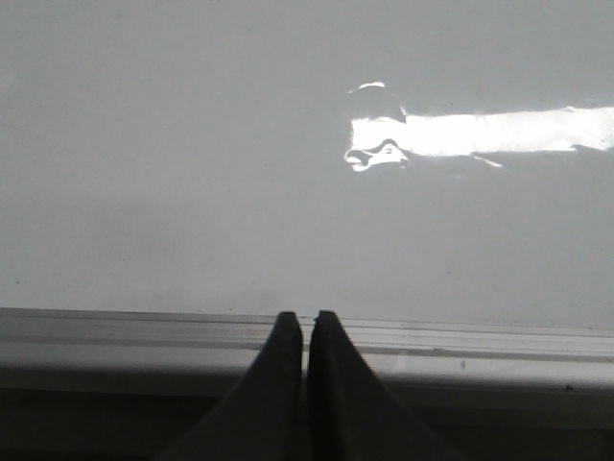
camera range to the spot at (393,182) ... 189 mm
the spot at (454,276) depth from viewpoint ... 178 mm
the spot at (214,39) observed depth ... 203 mm
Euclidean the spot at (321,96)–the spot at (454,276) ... 90 mm
